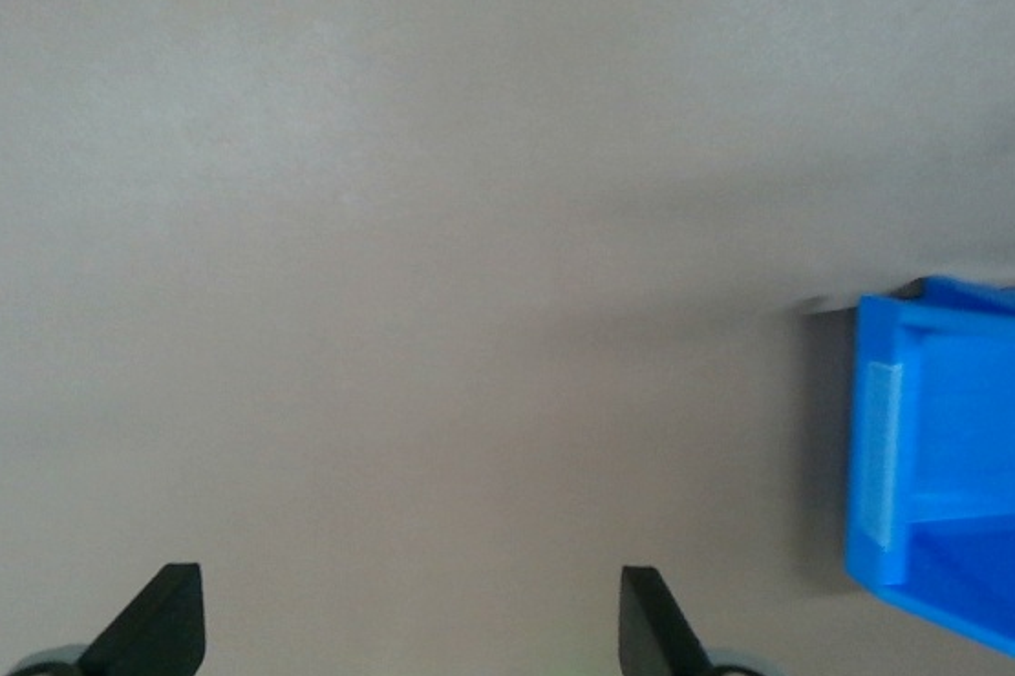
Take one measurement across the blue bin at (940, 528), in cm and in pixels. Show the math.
Actual size ≈ 26.4 cm
Edge pixels: (941, 278), (941, 623)
Apparent size = 623 - 278 = 345 px
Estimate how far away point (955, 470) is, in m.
0.596
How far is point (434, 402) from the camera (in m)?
0.609
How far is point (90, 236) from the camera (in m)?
0.585
